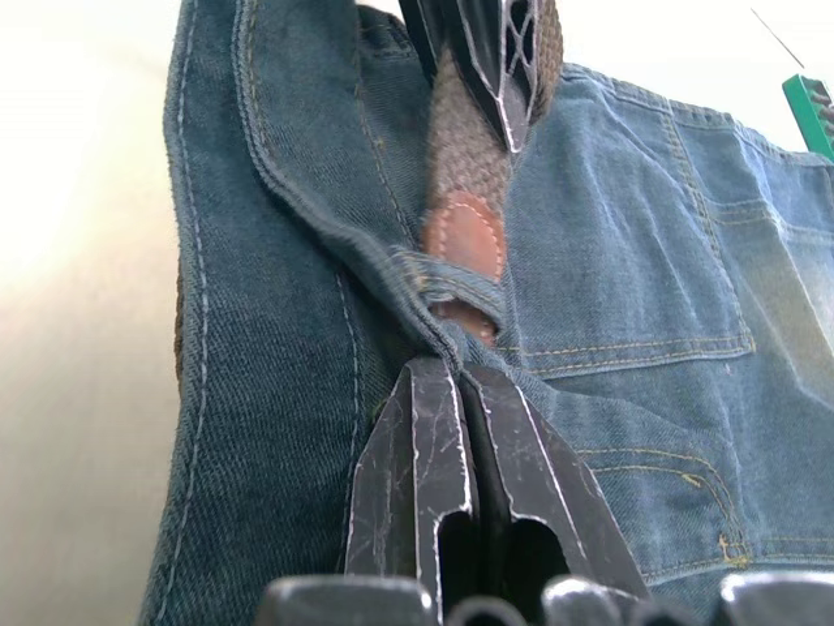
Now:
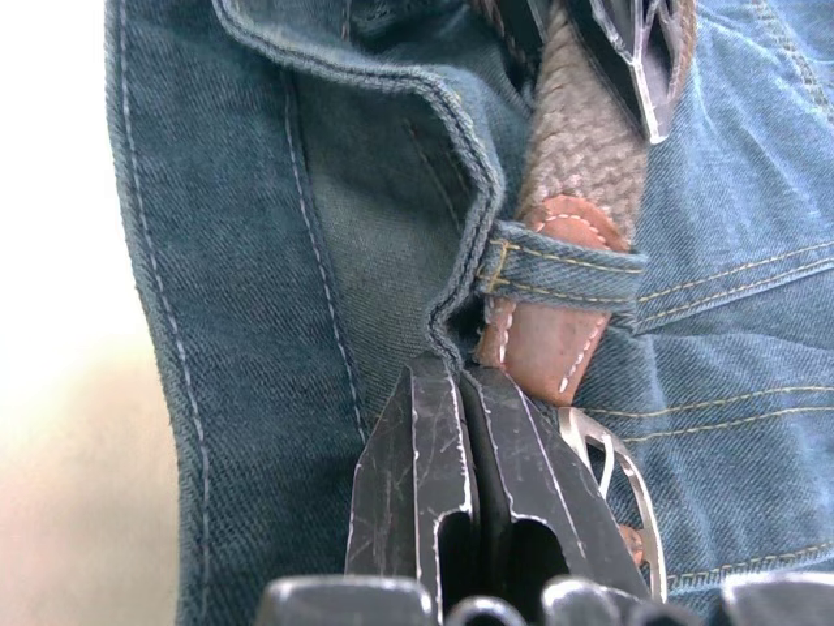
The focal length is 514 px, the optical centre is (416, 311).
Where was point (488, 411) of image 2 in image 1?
on the gripper
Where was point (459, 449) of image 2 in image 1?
on the gripper
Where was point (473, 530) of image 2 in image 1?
on the gripper
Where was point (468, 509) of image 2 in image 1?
on the gripper
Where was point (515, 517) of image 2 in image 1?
on the gripper
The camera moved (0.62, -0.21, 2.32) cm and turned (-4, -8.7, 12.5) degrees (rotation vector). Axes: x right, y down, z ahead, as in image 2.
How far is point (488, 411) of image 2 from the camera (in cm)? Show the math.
In image 1: it moves with the camera, so can't triangulate
Depth by eye ≈ 7.5 cm
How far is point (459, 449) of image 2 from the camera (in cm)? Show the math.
In image 1: it moves with the camera, so can't triangulate
Depth by eye ≈ 6.5 cm
